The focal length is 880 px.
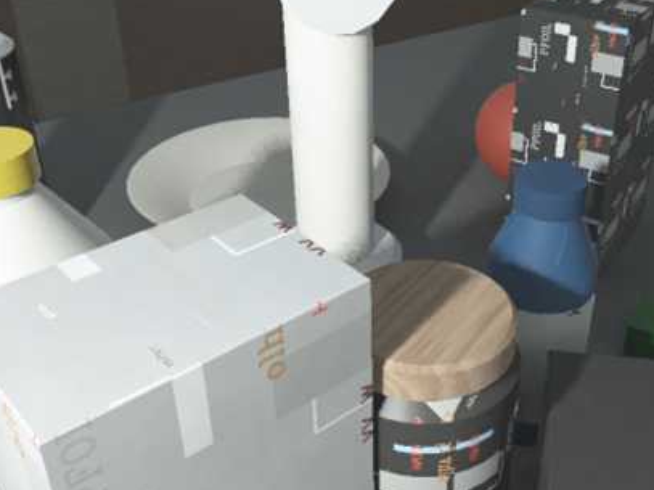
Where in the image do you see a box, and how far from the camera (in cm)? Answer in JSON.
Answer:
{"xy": [596, 89], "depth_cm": 43.3}

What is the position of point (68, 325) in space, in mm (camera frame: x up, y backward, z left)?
(-21, -238, 66)

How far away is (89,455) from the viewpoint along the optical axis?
21.3 cm

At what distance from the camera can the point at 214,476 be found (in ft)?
0.799

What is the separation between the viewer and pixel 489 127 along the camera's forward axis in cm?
58.2

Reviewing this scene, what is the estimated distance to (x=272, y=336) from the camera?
235mm

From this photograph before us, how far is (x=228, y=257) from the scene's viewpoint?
261mm

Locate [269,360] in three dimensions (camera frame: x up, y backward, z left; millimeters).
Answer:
(-31, -238, 15)

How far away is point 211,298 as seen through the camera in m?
0.245

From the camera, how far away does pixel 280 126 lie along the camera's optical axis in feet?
2.166

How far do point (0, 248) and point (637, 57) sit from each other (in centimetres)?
31.1

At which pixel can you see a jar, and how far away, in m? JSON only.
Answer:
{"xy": [441, 429], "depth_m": 0.280}

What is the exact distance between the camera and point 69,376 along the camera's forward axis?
22.0 centimetres
